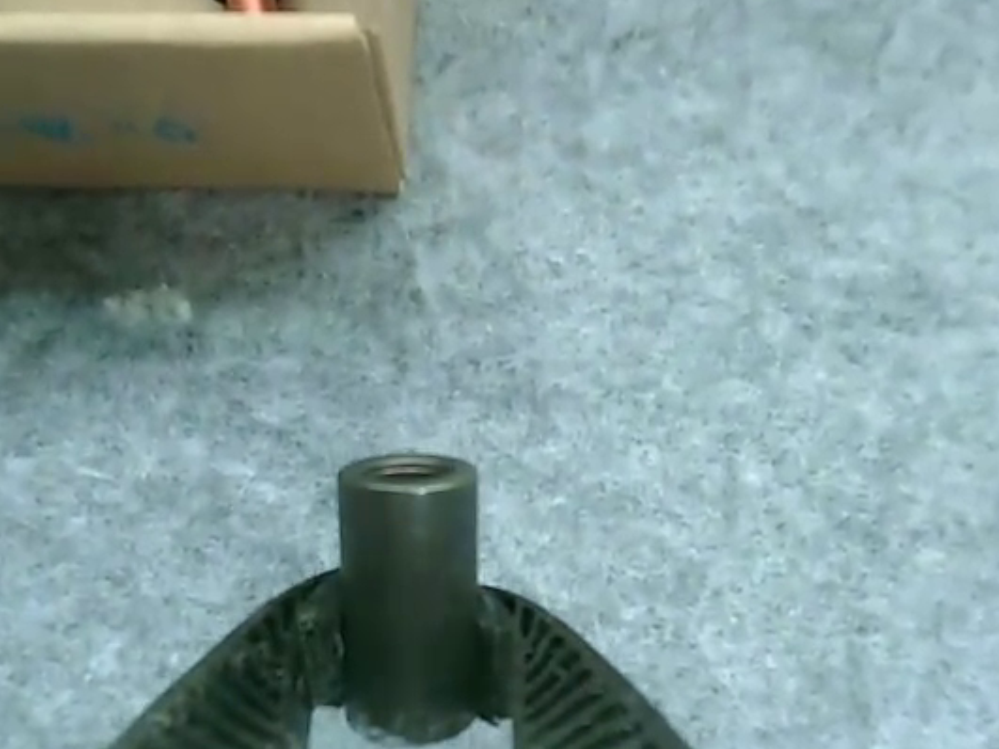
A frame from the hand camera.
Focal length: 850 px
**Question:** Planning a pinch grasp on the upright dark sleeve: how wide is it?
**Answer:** 0.7 in

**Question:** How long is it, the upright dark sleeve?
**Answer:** 1.5 in

